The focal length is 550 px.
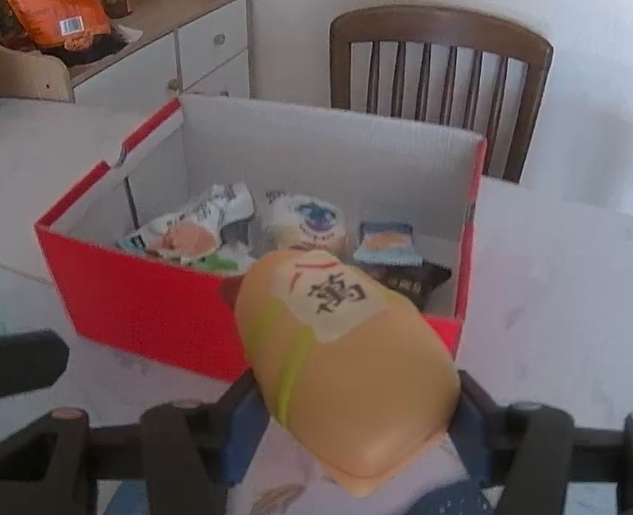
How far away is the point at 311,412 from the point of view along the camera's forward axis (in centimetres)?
11.4

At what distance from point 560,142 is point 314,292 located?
1.167 metres

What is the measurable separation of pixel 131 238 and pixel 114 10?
791 mm

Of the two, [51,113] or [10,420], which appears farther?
[51,113]

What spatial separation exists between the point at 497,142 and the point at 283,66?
0.533m

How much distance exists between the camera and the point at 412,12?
99.6 centimetres

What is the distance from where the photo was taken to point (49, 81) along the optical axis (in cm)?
73.1

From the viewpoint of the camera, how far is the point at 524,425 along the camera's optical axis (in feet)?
0.302

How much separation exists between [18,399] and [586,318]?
44.8 cm

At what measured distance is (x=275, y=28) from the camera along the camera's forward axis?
120.4 centimetres

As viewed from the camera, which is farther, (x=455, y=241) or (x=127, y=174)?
(x=455, y=241)

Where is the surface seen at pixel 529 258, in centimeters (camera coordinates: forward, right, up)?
(46.8, 19.1, -0.1)

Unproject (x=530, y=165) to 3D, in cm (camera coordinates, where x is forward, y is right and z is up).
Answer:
(118.9, 49.1, 21.2)

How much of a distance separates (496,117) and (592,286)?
0.751m

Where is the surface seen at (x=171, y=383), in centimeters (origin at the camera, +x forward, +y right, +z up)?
(37.1, -10.3, -8.8)

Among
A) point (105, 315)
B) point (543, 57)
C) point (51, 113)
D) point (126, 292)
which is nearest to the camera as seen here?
point (126, 292)

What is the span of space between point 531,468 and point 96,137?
681 millimetres

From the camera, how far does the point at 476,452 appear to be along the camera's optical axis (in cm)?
10.0

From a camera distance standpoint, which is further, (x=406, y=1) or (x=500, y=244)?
(x=406, y=1)

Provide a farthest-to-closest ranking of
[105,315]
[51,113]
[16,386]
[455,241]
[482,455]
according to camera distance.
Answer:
[51,113] → [455,241] → [105,315] → [16,386] → [482,455]

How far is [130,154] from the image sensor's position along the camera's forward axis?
16.51 inches

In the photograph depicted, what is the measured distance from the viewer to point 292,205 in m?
0.436

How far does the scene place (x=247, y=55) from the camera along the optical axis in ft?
4.048
